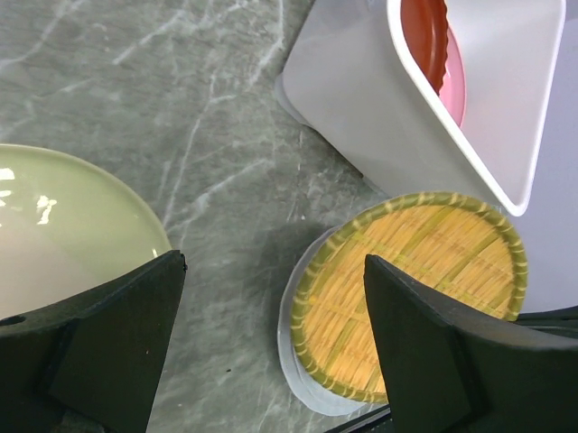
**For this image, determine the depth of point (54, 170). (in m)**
About 0.251m

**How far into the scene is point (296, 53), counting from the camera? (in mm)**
About 338mm

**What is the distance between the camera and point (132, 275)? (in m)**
About 0.112m

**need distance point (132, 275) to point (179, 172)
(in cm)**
About 21.0cm

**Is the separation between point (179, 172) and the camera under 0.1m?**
No

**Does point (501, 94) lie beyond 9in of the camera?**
Yes

